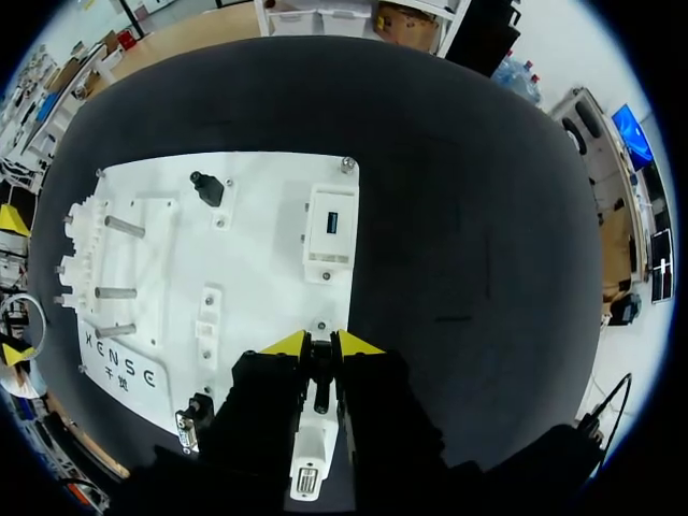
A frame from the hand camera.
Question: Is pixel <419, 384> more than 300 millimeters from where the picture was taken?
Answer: no

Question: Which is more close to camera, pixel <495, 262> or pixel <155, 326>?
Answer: Pixel <155, 326>.

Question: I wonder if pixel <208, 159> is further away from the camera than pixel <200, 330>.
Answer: yes

